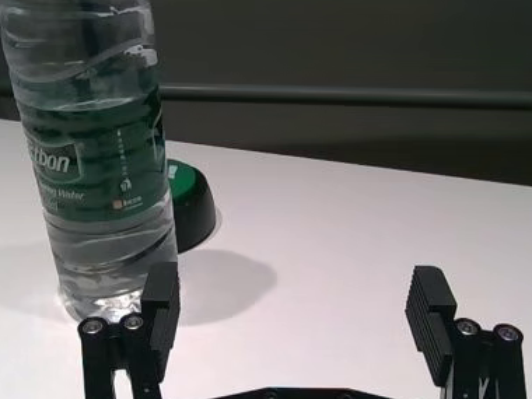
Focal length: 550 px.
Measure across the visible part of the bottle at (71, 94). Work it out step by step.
Physical size ≈ 5.9 cm
Edge pixels: (17, 102), (157, 83)
Size in pixels = √((157 − 17)² + (102 − 83)²) = 141 px
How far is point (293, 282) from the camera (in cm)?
31.9
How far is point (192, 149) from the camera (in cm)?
47.9
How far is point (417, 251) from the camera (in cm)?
34.3
